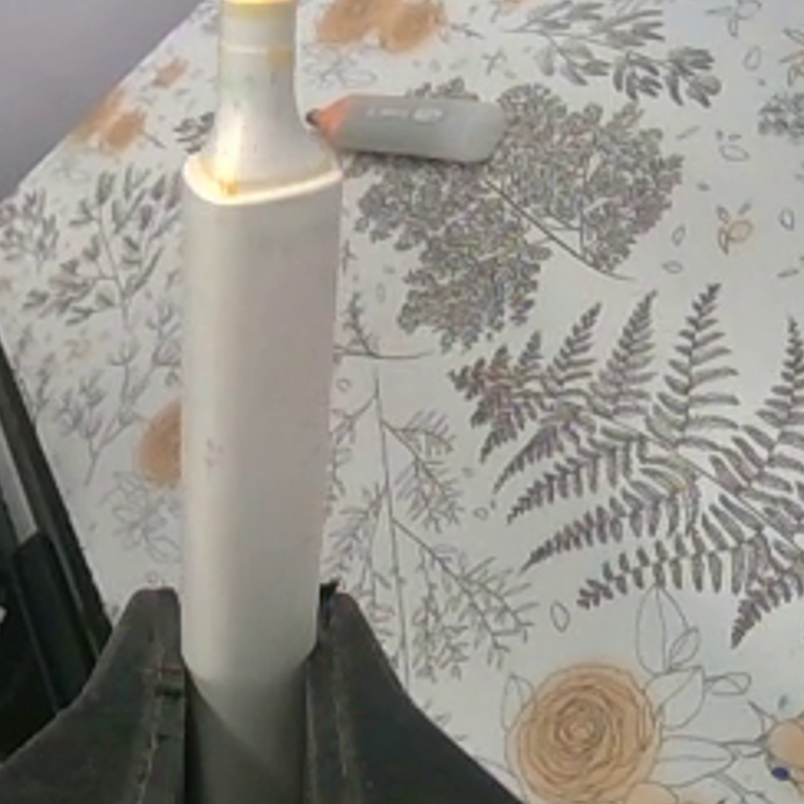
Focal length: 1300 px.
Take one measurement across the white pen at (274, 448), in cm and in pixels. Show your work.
Real size ≈ 1.2 cm
Edges: (184, 447), (329, 449)
Size in the image = sqrt((329 - 184)^2 + (449 - 447)^2) = 145 px
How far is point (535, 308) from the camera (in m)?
0.418
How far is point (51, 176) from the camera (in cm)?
67.2
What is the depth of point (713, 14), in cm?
43.7
